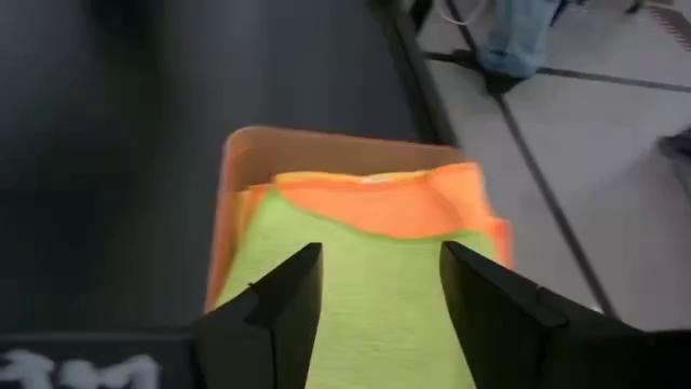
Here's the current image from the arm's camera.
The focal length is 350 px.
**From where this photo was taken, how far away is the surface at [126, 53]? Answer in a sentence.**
The surface at [126, 53] is at a depth of 13.2 inches.

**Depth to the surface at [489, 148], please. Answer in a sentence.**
The surface at [489, 148] lies at roughly 67.9 inches from the camera.

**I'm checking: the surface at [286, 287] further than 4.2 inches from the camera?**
No

